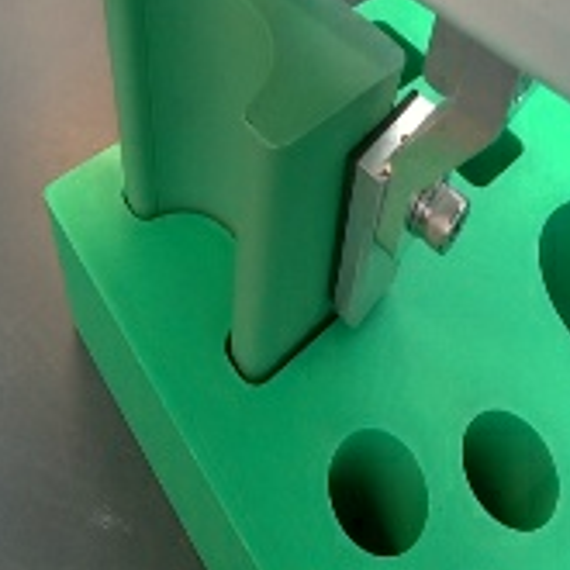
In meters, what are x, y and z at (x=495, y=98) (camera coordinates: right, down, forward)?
(0.037, -0.025, 0.099)

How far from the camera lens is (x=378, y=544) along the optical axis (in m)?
0.148

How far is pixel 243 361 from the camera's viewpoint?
130 millimetres

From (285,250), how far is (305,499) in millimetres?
41

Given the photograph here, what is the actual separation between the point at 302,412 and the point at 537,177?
10.2 cm

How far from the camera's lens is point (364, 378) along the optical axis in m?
0.134

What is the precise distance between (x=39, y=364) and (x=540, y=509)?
0.154 metres

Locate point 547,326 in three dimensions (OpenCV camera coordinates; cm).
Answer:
(7.0, 0.8, 14.9)

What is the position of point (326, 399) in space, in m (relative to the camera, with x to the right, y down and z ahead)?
(0.010, 0.020, 0.130)

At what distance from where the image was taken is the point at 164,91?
0.137 m

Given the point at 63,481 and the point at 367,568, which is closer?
the point at 367,568

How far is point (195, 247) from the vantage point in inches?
5.85

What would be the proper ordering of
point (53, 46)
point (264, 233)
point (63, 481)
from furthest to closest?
point (53, 46) > point (63, 481) > point (264, 233)

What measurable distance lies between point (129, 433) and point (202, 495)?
0.183ft

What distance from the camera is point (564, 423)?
0.445ft

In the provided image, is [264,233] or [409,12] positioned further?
[409,12]

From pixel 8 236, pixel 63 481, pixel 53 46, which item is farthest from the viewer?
pixel 53 46

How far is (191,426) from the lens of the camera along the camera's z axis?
0.122 meters

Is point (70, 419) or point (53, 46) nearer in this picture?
point (70, 419)

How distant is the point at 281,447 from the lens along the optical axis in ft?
0.403

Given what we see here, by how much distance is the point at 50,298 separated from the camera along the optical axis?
0.191 m

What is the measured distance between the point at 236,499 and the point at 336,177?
56 mm

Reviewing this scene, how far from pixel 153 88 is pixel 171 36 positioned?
12 millimetres
